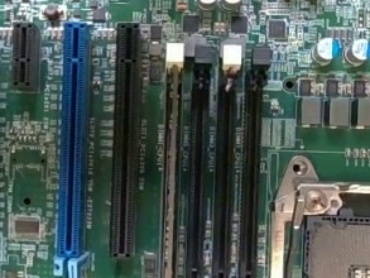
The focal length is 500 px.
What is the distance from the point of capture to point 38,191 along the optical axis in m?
0.196

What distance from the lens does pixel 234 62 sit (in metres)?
0.182

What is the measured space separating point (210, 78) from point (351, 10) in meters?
0.064

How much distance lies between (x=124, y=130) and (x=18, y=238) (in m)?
0.062

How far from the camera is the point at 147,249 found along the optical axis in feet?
0.642

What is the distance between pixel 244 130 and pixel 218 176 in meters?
0.020

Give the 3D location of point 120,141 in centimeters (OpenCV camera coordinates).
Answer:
(-2.5, 0.1, 19.2)

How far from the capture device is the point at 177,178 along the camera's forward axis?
19.5 centimetres

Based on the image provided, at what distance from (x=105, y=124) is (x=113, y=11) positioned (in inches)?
1.79

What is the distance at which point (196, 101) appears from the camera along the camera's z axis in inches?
7.71

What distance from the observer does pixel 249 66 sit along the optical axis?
200 millimetres

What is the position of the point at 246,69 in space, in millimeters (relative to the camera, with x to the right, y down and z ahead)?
(23, -26, 199)

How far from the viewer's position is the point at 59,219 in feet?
0.618

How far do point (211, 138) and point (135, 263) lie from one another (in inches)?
2.28

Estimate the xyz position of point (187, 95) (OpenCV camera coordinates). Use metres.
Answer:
(0.001, -0.017, 0.199)

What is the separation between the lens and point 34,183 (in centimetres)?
19.6

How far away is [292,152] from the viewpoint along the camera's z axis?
20.0 cm
